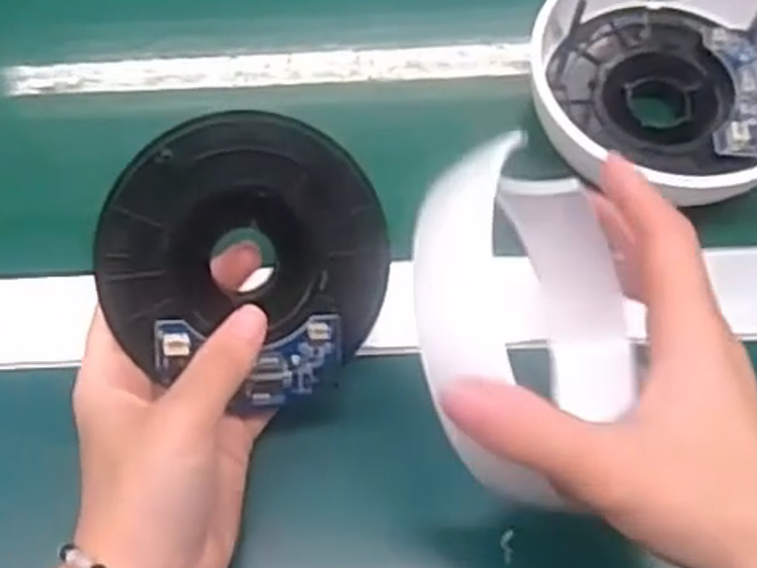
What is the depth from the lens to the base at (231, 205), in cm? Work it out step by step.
Edges: (240, 109), (240, 414)
Actual span across the view ≈ 10.8 cm
Span in the image = 414 - 109 = 305 px
Focal length ≈ 950 px
Depth = focal length · actual span / span in the image = 950 · 10.8 / 305 = 33.6 cm
